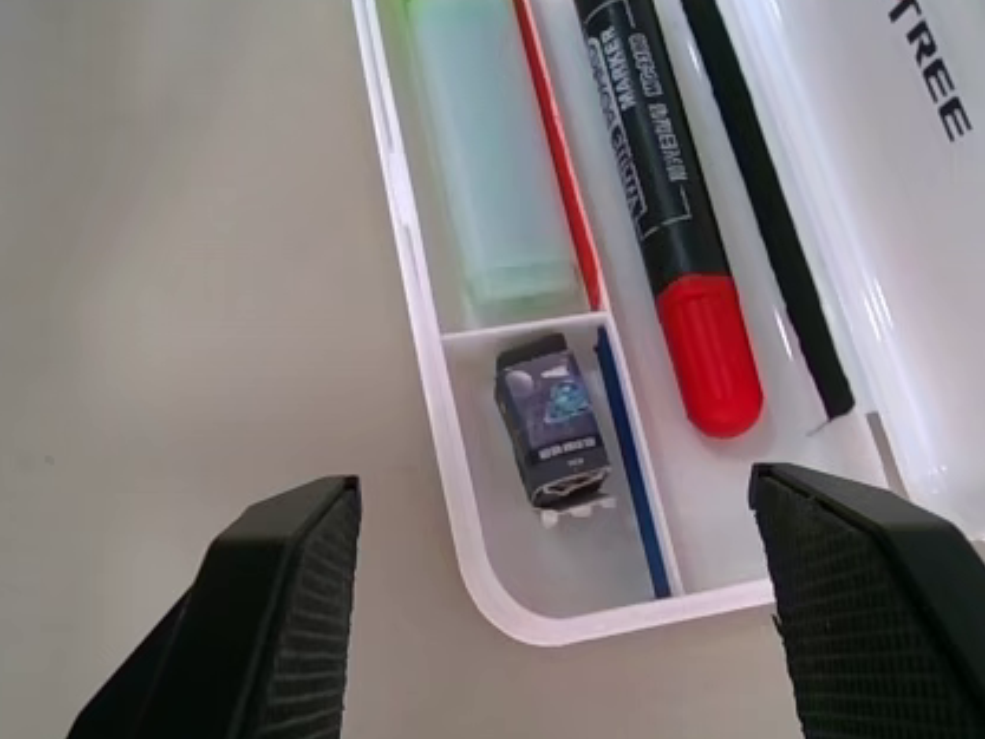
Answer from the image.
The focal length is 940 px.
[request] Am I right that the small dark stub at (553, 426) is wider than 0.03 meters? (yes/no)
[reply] No
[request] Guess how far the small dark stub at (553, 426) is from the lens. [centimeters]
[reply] 19.3 centimeters
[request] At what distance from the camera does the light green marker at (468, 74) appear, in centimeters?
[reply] 22.5 centimeters
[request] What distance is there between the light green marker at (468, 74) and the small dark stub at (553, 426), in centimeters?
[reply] 9.3 centimeters
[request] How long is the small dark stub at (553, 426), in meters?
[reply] 0.035 meters
